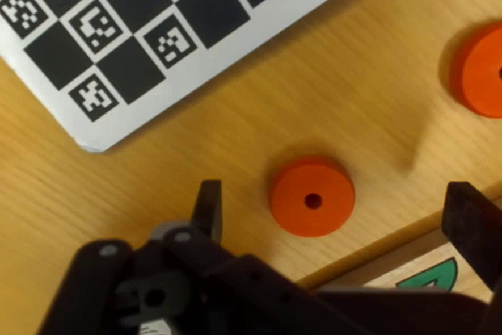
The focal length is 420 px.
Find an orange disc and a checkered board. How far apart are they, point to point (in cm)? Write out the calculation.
Orange disc: at (313, 190), depth: about 17.6 cm
Checkered board: at (119, 14), depth: about 15.3 cm
Difference in the image plane: about 10.1 cm
Depth difference = 17.6 - 15.3 = 2.3 cm
Straight-line distance = sqrt(difference in the image plane^2 + depth difference^2) = sqrt(10.1^2 + 2.3^2) = 10.4 cm
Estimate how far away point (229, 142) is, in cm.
18.0
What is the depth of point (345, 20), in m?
0.16
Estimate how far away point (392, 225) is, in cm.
19.2
